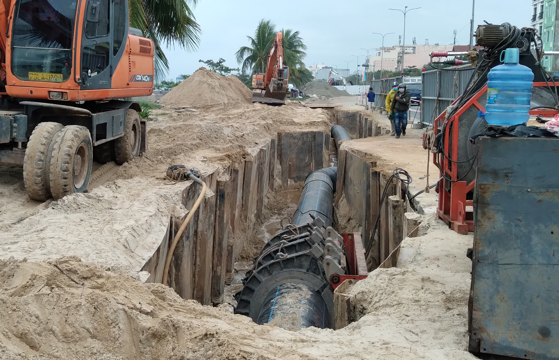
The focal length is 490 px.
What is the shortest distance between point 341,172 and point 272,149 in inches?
136

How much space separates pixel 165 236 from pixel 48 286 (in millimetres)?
2286

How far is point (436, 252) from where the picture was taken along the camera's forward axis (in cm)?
520

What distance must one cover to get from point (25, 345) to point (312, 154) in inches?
600

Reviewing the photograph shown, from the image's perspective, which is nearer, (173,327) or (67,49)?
(173,327)

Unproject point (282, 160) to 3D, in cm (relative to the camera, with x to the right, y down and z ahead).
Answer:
(10, -68, 1764)

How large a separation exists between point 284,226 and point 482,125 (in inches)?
330

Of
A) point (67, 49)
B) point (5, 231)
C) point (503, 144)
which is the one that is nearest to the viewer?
point (503, 144)

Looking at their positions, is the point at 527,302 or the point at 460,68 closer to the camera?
the point at 527,302

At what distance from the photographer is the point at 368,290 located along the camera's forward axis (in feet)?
14.7

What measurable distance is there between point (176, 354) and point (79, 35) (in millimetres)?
5296

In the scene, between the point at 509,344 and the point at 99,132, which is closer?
the point at 509,344

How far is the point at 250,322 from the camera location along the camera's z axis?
386 centimetres

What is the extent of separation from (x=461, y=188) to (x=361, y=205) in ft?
18.4

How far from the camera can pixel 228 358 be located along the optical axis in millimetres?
3004

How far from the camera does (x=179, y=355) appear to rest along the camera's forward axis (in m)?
3.07

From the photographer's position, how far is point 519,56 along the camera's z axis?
17.3 ft

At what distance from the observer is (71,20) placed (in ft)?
22.6

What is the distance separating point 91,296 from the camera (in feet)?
11.2

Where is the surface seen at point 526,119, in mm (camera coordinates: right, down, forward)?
(2212, -544, 4410)

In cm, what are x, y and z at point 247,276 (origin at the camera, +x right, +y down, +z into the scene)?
(-44, 134, 681)

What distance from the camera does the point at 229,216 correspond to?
9531 mm

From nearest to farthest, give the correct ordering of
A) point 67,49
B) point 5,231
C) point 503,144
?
point 503,144
point 5,231
point 67,49
